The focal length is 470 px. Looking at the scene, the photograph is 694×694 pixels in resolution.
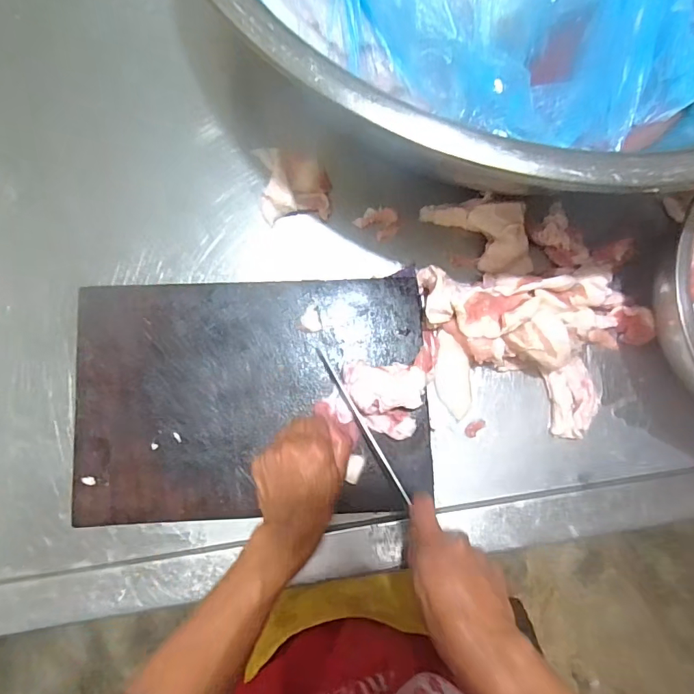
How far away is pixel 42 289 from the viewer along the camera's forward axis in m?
0.539

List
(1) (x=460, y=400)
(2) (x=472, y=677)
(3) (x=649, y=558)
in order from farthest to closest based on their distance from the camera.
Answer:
(3) (x=649, y=558), (1) (x=460, y=400), (2) (x=472, y=677)

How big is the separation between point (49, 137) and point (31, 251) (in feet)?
0.485

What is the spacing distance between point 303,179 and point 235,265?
0.418 ft

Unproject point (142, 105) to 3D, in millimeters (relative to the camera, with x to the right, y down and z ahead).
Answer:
(-254, -300, 579)

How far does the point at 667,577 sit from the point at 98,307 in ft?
5.289

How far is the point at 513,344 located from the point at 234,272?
0.324 meters

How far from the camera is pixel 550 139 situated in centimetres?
52.0

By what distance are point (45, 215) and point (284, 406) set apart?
372 mm

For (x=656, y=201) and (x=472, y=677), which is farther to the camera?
(x=656, y=201)

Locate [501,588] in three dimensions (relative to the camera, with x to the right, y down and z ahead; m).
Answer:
(0.132, 0.207, 0.398)

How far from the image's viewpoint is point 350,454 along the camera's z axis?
488mm

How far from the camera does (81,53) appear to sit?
1.919 feet

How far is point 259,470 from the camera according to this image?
0.441m

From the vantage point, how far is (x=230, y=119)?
22.18 inches

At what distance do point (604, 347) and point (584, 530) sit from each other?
0.682 feet

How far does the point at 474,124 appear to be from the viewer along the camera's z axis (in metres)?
0.531

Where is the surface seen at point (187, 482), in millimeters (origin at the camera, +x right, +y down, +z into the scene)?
(-167, 142, 485)

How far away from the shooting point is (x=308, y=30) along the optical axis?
1.665ft

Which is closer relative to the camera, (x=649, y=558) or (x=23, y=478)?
(x=23, y=478)

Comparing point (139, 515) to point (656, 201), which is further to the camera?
point (656, 201)

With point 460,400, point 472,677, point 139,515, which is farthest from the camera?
point 460,400

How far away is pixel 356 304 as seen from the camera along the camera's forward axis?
1.692 ft
